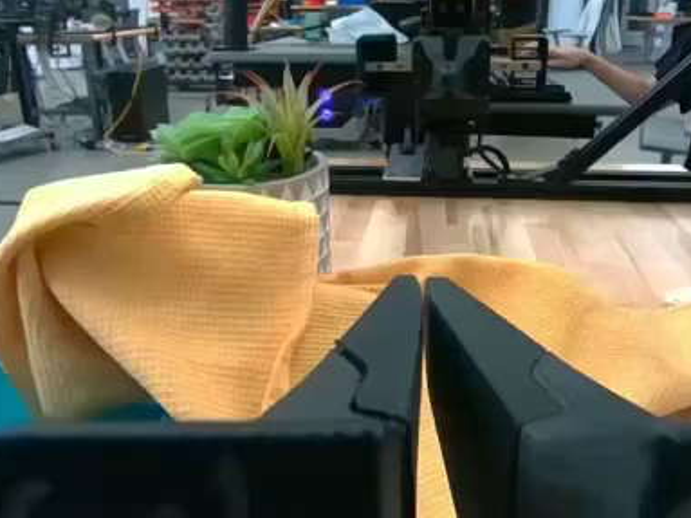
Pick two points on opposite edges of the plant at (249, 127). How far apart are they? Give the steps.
Actual size ≈ 12.5 cm
Endpoints: (158, 144), (316, 116)
Size in pixels = √((316 − 158)² + (144 − 116)²) = 160 px
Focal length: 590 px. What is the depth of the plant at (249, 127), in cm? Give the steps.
Distance = focal length × actual size / size in pixels = 590 × 12.5 / 160 = 46.1 cm
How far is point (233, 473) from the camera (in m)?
0.036
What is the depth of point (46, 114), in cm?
463.9
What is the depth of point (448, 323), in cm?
8.4
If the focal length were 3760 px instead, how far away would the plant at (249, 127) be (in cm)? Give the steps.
Distance = focal length × actual size / size in pixels = 3760 × 12.5 / 160 = 293.8 cm
